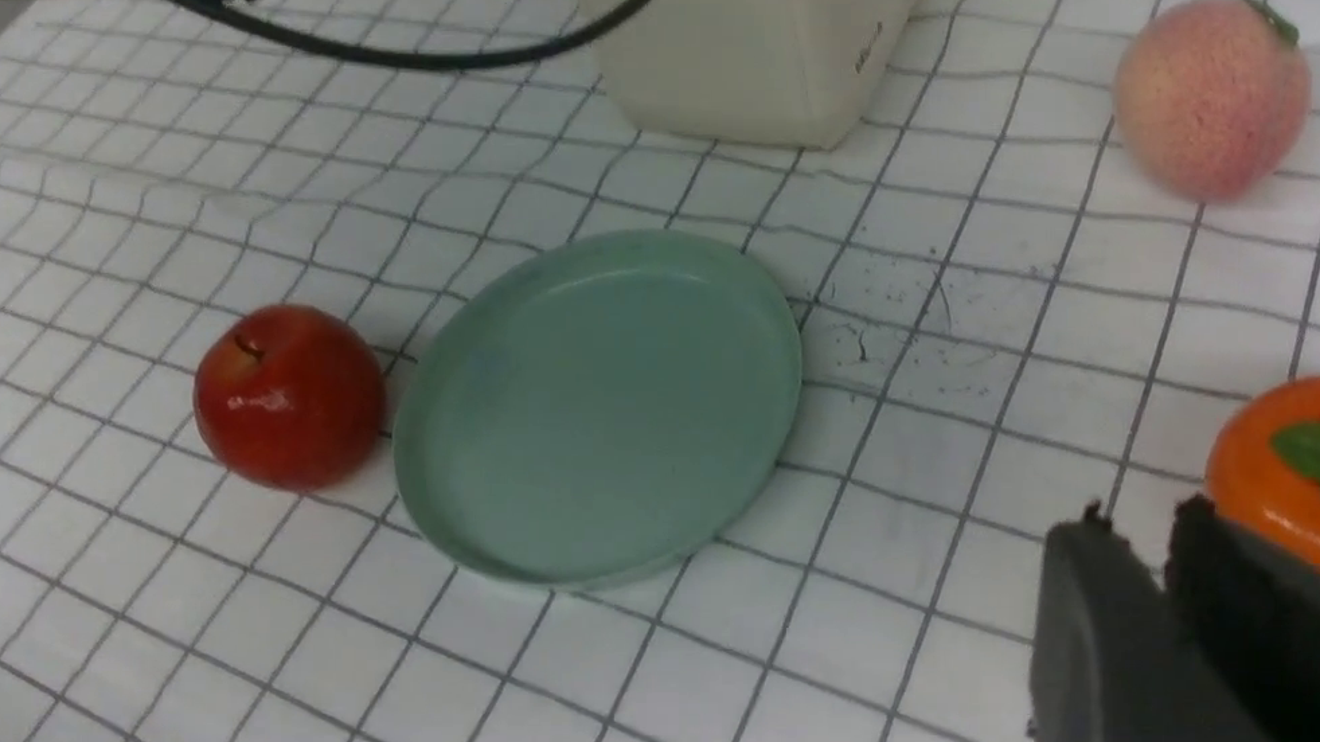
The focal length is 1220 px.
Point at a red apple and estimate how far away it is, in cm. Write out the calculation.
Position in the image: (286, 377)
Endpoints: (224, 333), (358, 467)
Size in the image = √((358 - 224)² + (467 - 333)²) = 190 px
Actual size ≈ 8.4 cm
Depth = focal length · actual size / size in the image = 1220 · 8.4 / 190 = 53.9 cm
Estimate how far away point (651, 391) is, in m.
0.541
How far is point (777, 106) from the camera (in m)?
0.573
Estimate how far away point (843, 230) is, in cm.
57.7
